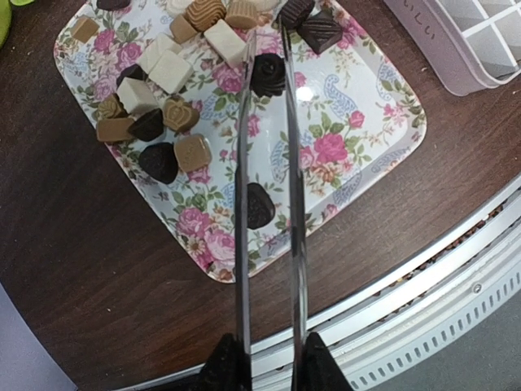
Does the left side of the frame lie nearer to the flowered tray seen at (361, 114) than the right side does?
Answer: no
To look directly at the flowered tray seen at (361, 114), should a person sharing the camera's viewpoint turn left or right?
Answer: right
